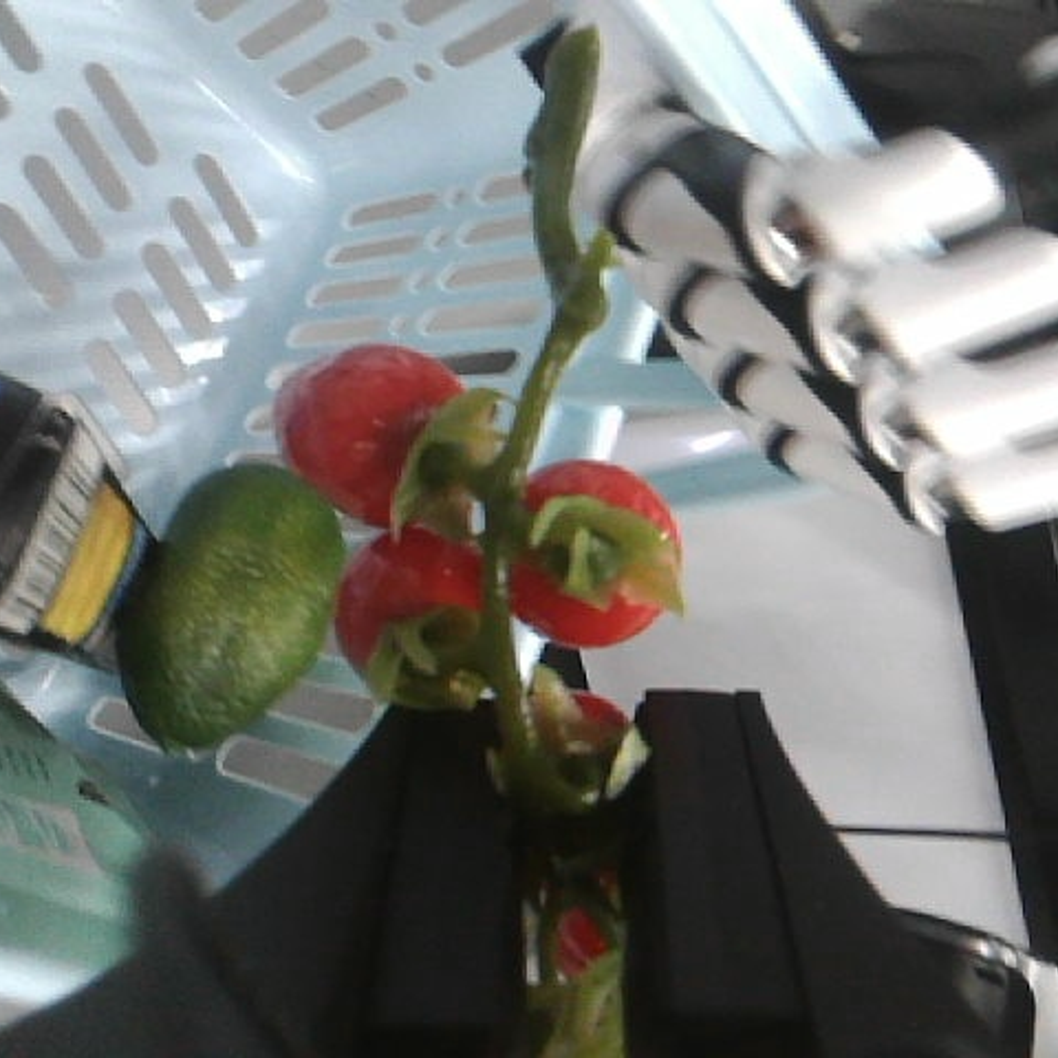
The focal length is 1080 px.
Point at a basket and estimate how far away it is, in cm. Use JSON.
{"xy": [166, 199], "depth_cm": 37.8}
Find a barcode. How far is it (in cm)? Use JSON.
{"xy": [62, 516], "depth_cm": 25.1}
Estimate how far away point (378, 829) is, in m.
0.086
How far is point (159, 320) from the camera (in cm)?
37.3
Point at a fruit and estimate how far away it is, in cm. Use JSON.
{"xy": [225, 618], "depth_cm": 26.6}
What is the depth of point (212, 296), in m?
0.389
